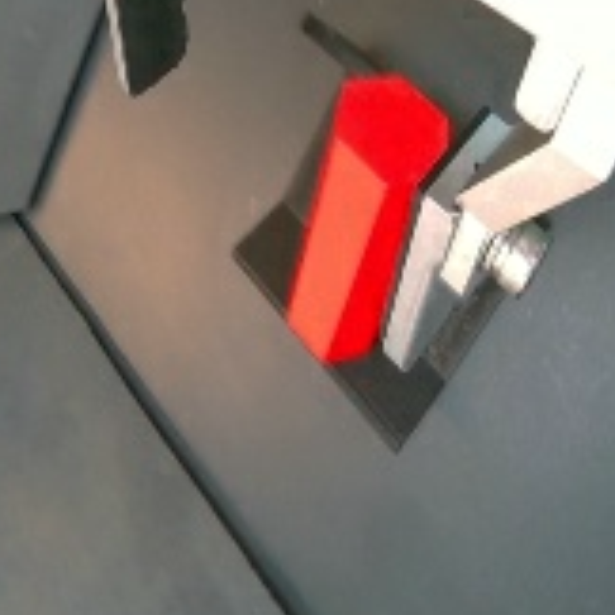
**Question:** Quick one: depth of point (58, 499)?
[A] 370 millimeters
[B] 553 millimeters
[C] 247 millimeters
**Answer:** A

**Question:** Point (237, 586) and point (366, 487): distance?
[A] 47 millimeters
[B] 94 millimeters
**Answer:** B

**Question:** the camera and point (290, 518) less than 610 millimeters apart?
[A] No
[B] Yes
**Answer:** B

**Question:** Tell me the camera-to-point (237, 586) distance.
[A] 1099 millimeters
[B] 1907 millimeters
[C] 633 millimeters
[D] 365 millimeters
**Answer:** D

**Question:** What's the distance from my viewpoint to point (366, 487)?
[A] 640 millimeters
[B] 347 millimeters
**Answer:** B

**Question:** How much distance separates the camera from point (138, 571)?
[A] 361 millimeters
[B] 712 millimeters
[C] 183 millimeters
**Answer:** A

